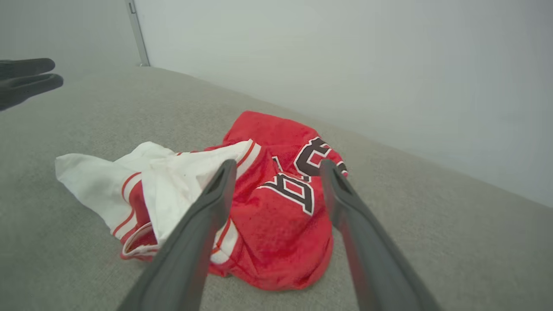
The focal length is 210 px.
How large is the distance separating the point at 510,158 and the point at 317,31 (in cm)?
52.8

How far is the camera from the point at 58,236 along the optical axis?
18.9 cm

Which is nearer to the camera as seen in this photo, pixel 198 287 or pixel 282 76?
pixel 198 287

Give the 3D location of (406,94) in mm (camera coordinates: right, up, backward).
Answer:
(308, 139, -487)

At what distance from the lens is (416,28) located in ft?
1.363

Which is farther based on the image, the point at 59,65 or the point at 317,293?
the point at 59,65

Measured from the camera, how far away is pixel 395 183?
271 millimetres

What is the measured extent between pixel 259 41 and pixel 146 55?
56.7 centimetres

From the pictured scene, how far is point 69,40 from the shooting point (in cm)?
64.3

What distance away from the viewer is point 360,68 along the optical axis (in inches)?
20.05

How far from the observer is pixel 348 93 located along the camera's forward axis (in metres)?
0.555

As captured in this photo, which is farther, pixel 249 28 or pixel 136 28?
pixel 136 28

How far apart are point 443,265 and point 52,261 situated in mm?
362

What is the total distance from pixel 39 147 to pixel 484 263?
1.790ft

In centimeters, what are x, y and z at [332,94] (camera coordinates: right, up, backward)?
(15.7, 16.3, -58.2)

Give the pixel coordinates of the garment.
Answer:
(276, 216)

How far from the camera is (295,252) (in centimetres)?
19.0

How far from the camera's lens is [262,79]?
676 mm
